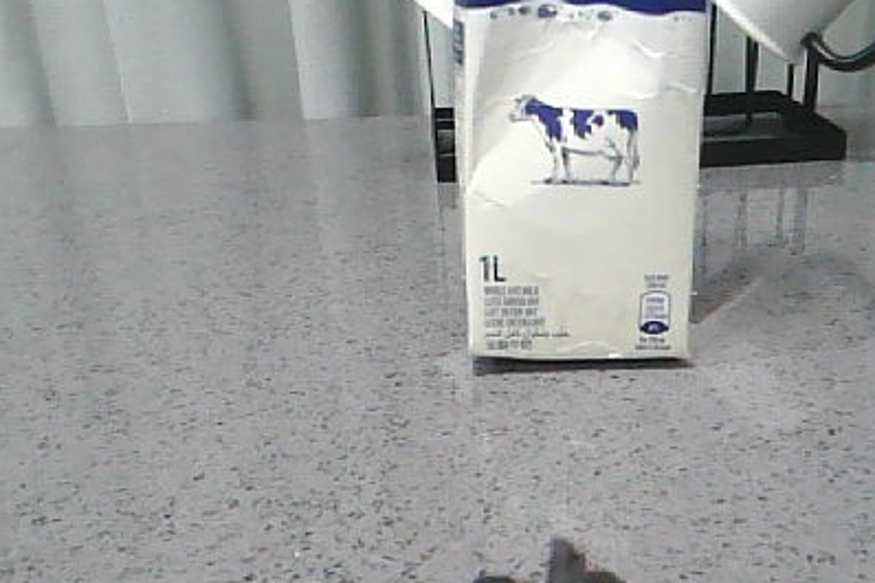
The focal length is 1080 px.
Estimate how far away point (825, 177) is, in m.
0.581
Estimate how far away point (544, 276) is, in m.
0.344
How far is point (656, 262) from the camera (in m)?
0.343
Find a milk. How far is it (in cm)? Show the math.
Pixel: (579, 9)
Edge pixels: (458, 137), (700, 137)
Apparent size = 700 − 458 = 242 px
Real size ≈ 7.3 cm
Distance from the camera = focal length × real size / apparent size = 1080 × 7.3 / 242 = 32.6 cm
